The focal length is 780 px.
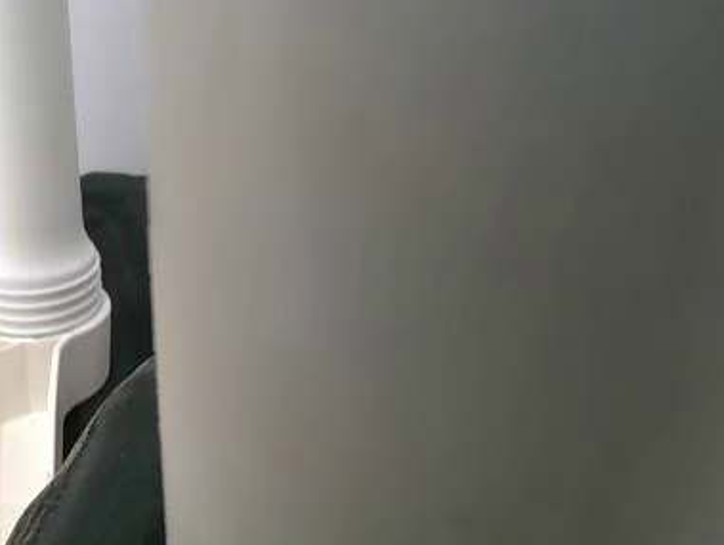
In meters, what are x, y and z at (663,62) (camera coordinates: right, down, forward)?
(0.016, -0.011, 0.043)

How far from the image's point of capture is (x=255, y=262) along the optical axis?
0.166 feet

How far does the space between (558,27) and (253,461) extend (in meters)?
0.035

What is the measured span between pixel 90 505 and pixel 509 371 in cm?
3.5

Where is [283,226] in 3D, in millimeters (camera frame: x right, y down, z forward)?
(-5, -3, 49)

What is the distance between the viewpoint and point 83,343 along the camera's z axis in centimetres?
31.2

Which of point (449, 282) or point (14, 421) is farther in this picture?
point (14, 421)

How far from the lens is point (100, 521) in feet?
0.197

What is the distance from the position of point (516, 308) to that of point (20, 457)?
272 mm

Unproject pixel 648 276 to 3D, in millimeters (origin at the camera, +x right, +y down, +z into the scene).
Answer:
(17, 0, 47)

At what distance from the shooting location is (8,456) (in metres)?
0.276

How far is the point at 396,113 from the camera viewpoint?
0.146ft

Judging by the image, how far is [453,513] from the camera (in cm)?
5.4

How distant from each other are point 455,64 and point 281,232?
1.5cm

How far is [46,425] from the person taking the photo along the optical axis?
10.80 inches

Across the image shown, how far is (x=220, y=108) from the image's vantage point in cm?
4.9

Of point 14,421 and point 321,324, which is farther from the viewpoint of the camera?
point 14,421

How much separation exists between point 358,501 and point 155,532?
18 millimetres

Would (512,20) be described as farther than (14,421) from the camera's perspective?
No

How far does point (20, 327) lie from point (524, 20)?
0.308 m

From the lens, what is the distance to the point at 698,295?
4.8 centimetres
